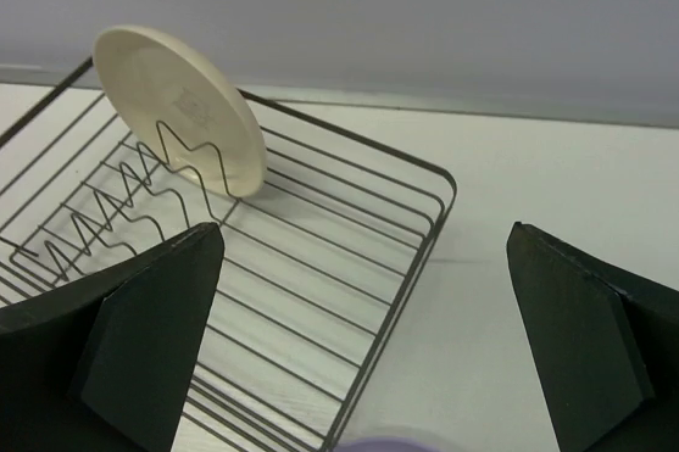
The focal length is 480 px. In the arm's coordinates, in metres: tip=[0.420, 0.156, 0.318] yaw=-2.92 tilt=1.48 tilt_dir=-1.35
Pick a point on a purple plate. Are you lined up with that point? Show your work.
Purple plate: at (383, 444)
Going straight down, the gripper lands at: (383, 408)
Error right in the picture ≈ 0.000 m
Error up in the picture ≈ -0.028 m
Picture right, in the arm's axes = (cos(yaw), sin(yaw)) = (cos(-2.92), sin(-2.92)) = (-0.976, -0.220)
Picture up, in the arm's axes = (-sin(yaw), cos(yaw)) = (0.220, -0.976)
Move = error right · picture right + error up · picture up = 0.000 · (-0.976, -0.220) + (-0.028) · (0.220, -0.976) = (-0.006, 0.027) m
Goal = tip + move = (0.420, 0.156) + (-0.006, 0.027) = (0.414, 0.183) m
Length of the move = √((-0.006)² + 0.027²) = 0.028 m
Lined up (within 0.02 m)? 0.028 ≥ 0.02, so no
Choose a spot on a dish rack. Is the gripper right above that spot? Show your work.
Dish rack: at (329, 247)
Going straight down, the gripper lands at: (383, 408)
Error right in the picture ≈ -0.050 m
Error up in the picture ≈ 0.145 m
Picture right, in the arm's axes = (cos(yaw), sin(yaw)) = (cos(-2.92), sin(-2.92)) = (-0.976, -0.220)
Picture up, in the arm's axes = (-sin(yaw), cos(yaw)) = (0.220, -0.976)
Move = error right · picture right + error up · picture up = -0.050 · (-0.976, -0.220) + 0.145 · (0.220, -0.976) = (0.081, -0.131) m
Goal = tip + move = (0.420, 0.156) + (0.081, -0.131) = (0.501, 0.025) m
Length of the move = √(0.081² + (-0.131)²) = 0.154 m
Lined up (within 0.02 m)? 0.154 ≥ 0.02, so no
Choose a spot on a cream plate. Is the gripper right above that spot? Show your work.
Cream plate: at (161, 84)
Going straight down, the gripper lands at: (383, 408)
Error right in the picture ≈ -0.200 m
Error up in the picture ≈ 0.255 m
Picture right, in the arm's axes = (cos(yaw), sin(yaw)) = (cos(-2.92), sin(-2.92)) = (-0.976, -0.220)
Picture up, in the arm's axes = (-sin(yaw), cos(yaw)) = (0.220, -0.976)
Move = error right · picture right + error up · picture up = -0.200 · (-0.976, -0.220) + 0.255 · (0.220, -0.976) = (0.251, -0.205) m
Goal = tip + move = (0.420, 0.156) + (0.251, -0.205) = (0.671, -0.049) m
Length of the move = √(0.251² + (-0.205)²) = 0.324 m
Lined up (within 0.02 m)? 0.324 ≥ 0.02, so no
